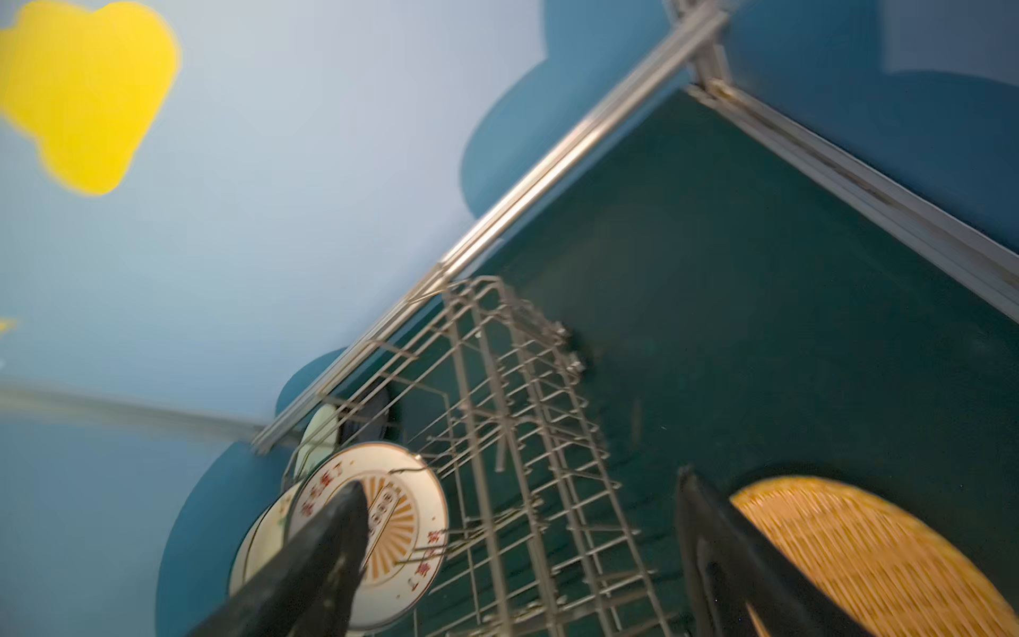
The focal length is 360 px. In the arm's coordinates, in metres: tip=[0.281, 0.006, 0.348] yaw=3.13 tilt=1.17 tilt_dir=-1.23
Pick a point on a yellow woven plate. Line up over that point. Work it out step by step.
Yellow woven plate: pixel (872, 556)
Spot straight below the gripper: (746, 522)
Offset right in the image ≈ 0.074 m
Offset up in the image ≈ -0.021 m
Image right, in the arm's axes = (cos(yaw), sin(yaw)) = (cos(3.13), sin(3.13)) = (-1.000, 0.012)
Image up, in the arm's axes = (-sin(yaw), cos(yaw)) = (-0.012, -1.000)
Move = offset right × image right + offset up × image up = 0.074 × (-1.000, 0.012) + (-0.021) × (-0.012, -1.000) = (-0.074, 0.022) m
Target = tip + move = (0.281, 0.006) + (-0.074, 0.022) = (0.207, 0.028) m
Distance to move = √((-0.074)² + 0.022²) = 0.077 m
Already lined up (within 0.02 m)? 0.077 ≥ 0.02, so no
